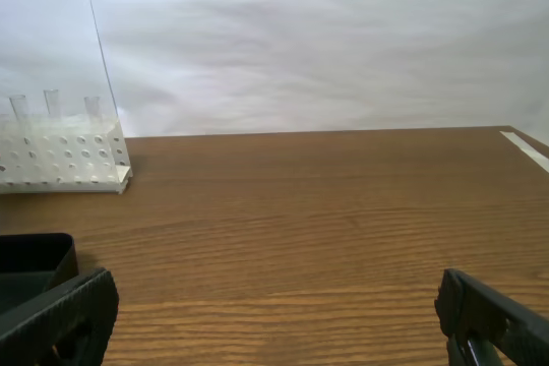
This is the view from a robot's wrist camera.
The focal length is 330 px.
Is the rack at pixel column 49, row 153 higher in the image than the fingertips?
yes
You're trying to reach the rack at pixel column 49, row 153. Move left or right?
left
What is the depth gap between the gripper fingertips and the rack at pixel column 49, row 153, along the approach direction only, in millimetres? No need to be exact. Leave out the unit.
288
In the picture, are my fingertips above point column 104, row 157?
no
